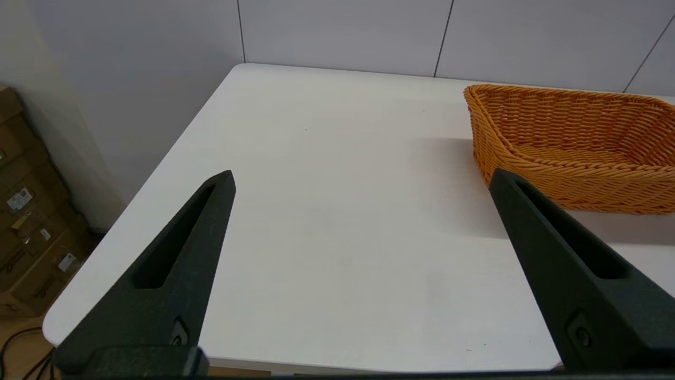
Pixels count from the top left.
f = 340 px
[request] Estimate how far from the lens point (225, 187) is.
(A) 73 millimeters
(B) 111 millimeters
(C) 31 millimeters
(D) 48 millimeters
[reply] B
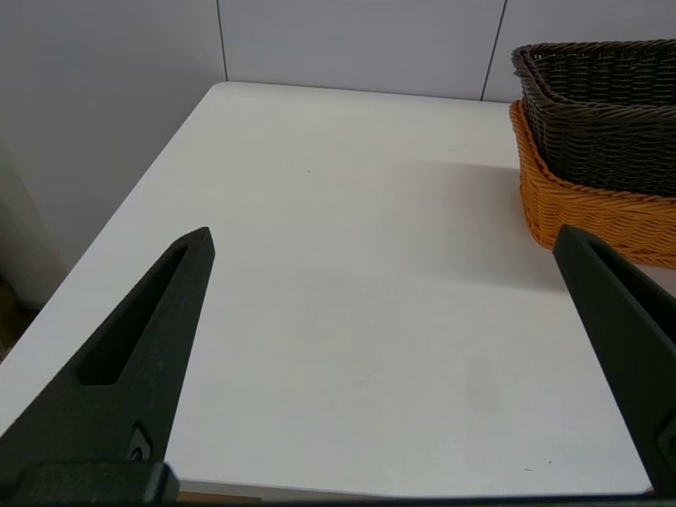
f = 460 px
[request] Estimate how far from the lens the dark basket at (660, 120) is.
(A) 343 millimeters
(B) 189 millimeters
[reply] A
